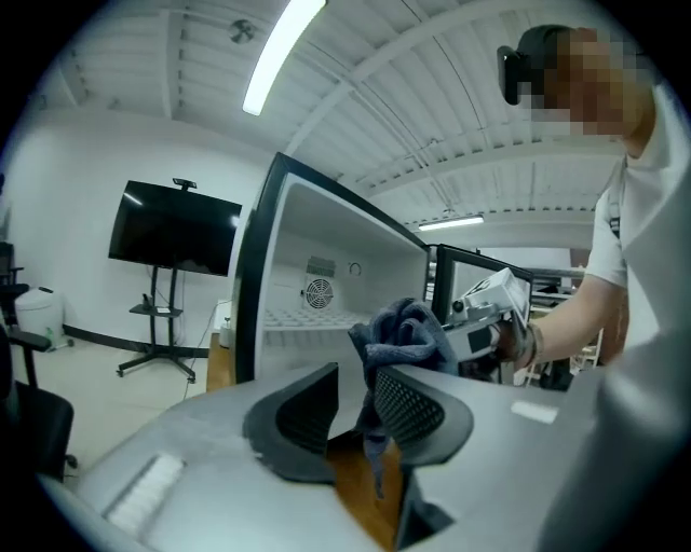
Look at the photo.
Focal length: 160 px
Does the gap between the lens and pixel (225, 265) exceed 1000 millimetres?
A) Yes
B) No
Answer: A
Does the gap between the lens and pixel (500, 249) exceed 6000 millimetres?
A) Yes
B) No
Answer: B
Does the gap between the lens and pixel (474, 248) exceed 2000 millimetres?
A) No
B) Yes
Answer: B
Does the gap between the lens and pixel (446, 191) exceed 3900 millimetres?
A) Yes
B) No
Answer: B
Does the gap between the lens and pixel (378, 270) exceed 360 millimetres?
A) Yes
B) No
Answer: A
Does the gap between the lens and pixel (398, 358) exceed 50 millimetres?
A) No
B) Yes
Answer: B
